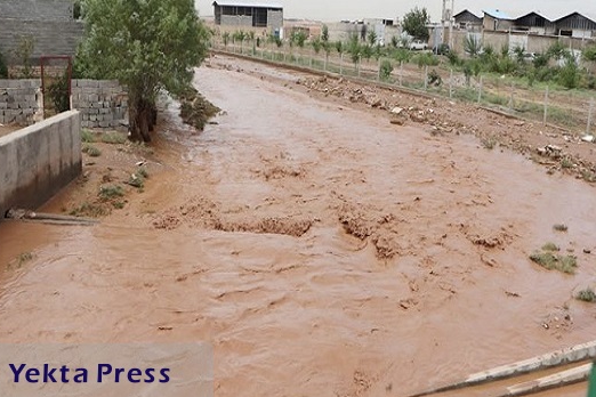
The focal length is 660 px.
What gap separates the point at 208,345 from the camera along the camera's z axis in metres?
7.12

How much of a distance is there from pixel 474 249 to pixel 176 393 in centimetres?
631

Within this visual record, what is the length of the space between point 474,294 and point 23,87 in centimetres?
1119

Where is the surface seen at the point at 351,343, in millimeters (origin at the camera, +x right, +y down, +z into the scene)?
(589, 1615, 7273)

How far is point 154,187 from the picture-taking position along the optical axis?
13.3 m

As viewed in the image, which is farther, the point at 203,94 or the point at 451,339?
the point at 203,94

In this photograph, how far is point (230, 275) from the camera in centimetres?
910

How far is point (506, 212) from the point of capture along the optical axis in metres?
13.1

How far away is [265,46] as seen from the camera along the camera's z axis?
58.2 m

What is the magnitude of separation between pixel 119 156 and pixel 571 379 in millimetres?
11075

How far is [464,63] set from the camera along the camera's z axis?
3803 cm

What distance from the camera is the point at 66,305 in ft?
25.4

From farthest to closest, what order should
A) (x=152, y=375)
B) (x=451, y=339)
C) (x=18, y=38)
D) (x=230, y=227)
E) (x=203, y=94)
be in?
(x=203, y=94) > (x=18, y=38) > (x=230, y=227) > (x=451, y=339) > (x=152, y=375)

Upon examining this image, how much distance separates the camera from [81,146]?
13542 mm

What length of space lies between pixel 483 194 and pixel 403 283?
5.75 meters

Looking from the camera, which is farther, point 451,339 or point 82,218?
point 82,218

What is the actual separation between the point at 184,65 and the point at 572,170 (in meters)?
10.2

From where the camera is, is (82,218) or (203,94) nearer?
(82,218)

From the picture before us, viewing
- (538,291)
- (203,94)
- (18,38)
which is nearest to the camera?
(538,291)

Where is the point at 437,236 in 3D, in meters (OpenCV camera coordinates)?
(2.41, 0.66, 11.31)

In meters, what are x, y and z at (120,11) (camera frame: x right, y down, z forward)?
(-4.18, -4.40, 15.65)

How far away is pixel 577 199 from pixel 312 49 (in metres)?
42.2

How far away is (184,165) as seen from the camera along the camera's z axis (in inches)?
614
